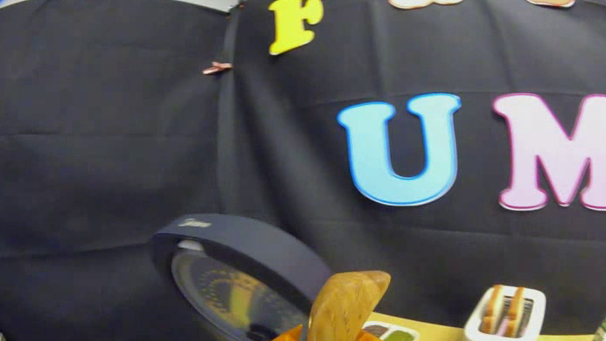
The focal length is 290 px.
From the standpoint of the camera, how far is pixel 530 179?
1.638 feet

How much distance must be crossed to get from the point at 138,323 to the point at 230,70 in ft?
4.214

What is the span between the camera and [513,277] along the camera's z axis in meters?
0.497

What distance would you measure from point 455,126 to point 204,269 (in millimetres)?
656

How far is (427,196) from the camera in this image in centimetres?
65.3

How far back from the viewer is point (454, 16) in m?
0.605

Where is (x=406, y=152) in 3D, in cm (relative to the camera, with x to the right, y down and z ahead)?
(26.9, -5.9, 69.6)

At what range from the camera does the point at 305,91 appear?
904mm

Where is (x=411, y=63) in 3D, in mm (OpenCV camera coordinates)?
(293, -349, 690)

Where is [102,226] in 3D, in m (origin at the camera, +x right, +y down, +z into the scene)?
(-0.766, 0.208, 0.834)

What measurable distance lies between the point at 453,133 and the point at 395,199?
0.252 m

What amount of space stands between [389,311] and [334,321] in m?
0.755

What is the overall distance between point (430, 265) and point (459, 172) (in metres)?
0.291

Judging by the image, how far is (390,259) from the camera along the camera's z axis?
71.1cm

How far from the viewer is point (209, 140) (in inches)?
45.16

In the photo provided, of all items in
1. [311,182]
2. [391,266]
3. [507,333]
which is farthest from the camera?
[311,182]

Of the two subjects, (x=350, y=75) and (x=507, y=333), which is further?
(x=350, y=75)

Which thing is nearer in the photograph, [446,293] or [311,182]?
[446,293]

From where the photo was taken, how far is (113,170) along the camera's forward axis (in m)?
0.880

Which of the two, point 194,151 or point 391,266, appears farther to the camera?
point 194,151

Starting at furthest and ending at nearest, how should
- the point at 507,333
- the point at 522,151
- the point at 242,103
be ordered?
the point at 242,103, the point at 522,151, the point at 507,333

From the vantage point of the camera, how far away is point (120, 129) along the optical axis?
906 mm

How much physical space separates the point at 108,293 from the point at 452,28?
1.545 meters
